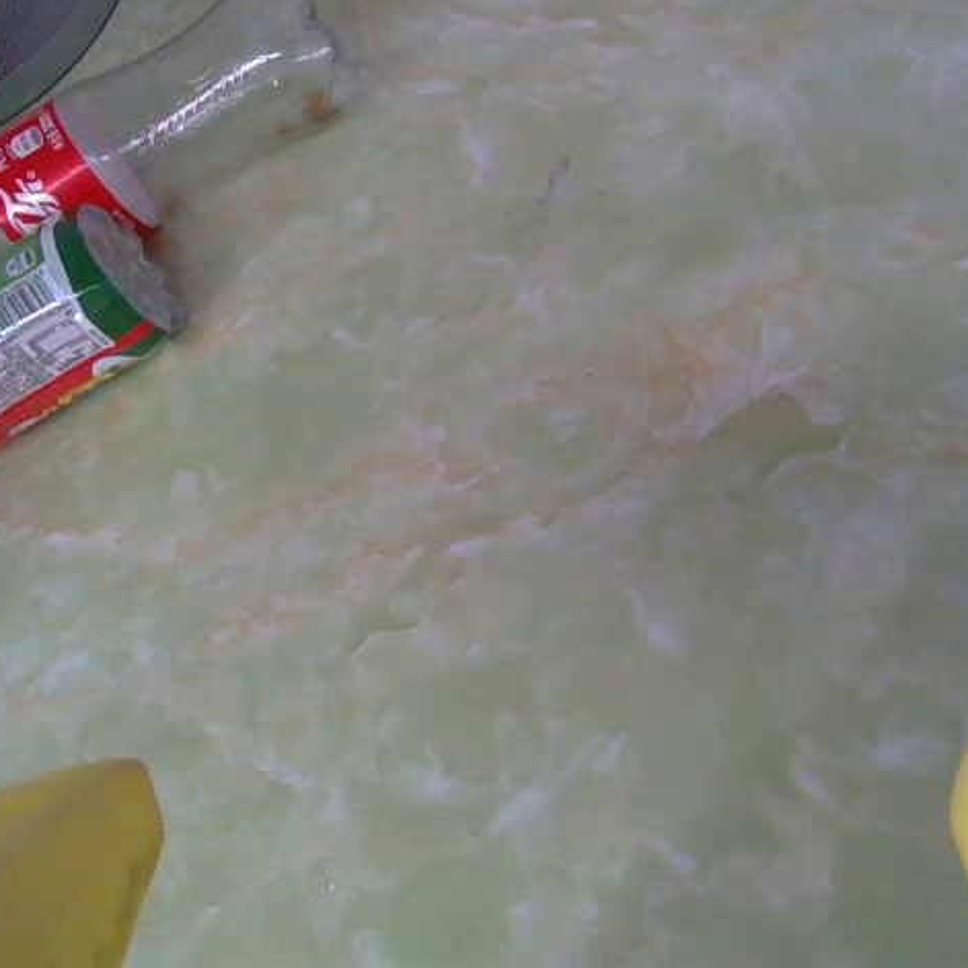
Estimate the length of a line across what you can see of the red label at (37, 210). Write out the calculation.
Actual span: about 4.5 cm
Endpoints: (7, 235), (89, 167)
Apparent span = sqrt((89 - 7)^2 + (235 - 167)^2) = 107 px
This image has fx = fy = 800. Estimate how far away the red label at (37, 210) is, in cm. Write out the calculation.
Depth = focal length * actual span / apparent span = 800 * 4.5 / 107 = 33.6 cm
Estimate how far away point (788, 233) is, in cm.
29.9
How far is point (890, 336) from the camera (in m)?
0.277
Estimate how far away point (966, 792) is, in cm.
8.8
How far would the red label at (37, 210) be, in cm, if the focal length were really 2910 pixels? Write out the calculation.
Depth = focal length * actual span / apparent span = 2910 * 4.5 / 107 = 122.4 cm
